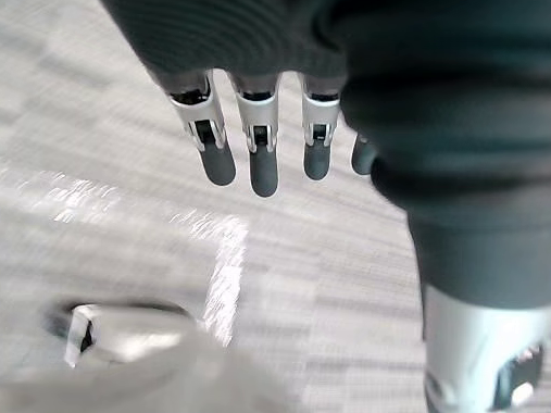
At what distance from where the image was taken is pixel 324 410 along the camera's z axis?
0.628m

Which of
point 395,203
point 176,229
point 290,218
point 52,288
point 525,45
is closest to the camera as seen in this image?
point 525,45

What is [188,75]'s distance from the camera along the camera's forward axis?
10.0 cm

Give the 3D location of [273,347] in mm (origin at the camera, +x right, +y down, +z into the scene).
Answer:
(-4, 264, 598)

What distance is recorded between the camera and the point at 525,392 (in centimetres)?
6.1

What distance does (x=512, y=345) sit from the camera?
0.188 ft

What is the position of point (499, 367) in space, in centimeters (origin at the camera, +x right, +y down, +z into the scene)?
(4.4, 3.1, 6.0)

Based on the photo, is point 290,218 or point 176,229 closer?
point 176,229

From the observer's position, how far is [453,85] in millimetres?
48

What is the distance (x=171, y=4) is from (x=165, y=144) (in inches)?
21.51

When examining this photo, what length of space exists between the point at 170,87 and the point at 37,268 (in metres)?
0.487

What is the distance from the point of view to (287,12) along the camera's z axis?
0.066 metres

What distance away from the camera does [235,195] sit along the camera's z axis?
2.049 feet

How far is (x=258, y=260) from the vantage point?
0.618m

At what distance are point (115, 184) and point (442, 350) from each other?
0.556 metres

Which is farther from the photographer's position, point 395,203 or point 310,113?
point 310,113

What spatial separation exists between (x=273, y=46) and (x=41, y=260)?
52.8cm

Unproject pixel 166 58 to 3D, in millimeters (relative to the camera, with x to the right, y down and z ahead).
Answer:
(-28, -38, 89)

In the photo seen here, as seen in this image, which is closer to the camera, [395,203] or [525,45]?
[525,45]

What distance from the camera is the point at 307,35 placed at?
0.069 meters

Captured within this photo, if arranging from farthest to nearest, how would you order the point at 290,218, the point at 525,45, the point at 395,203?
the point at 290,218
the point at 395,203
the point at 525,45

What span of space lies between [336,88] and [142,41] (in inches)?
2.83

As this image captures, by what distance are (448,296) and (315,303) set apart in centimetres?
62.7
